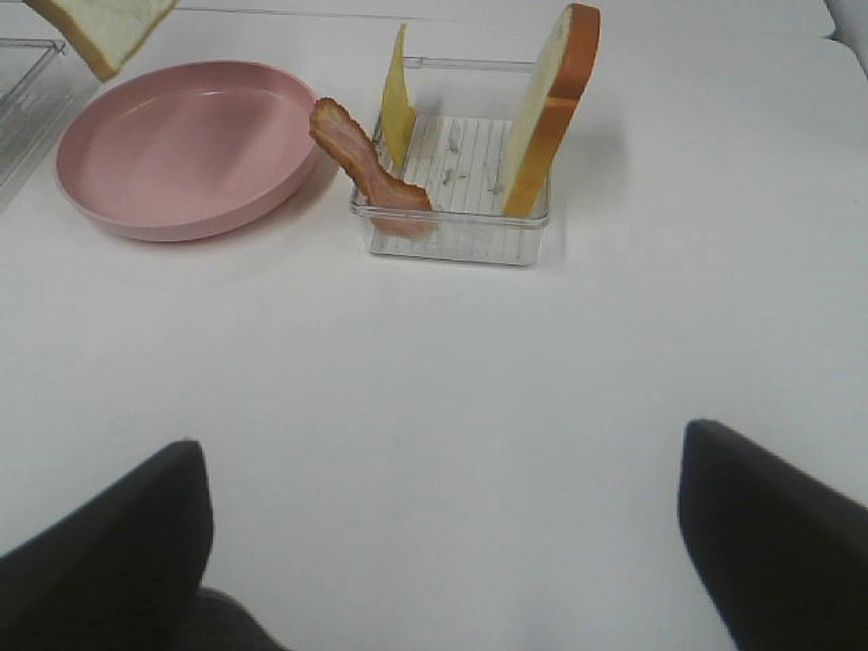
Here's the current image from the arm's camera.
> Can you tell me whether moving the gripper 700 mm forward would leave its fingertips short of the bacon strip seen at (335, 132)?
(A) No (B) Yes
A
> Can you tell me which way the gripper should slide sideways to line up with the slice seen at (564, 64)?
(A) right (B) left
A
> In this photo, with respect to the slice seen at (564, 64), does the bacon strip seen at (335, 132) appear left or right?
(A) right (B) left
B
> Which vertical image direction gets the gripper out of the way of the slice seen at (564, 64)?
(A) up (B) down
B
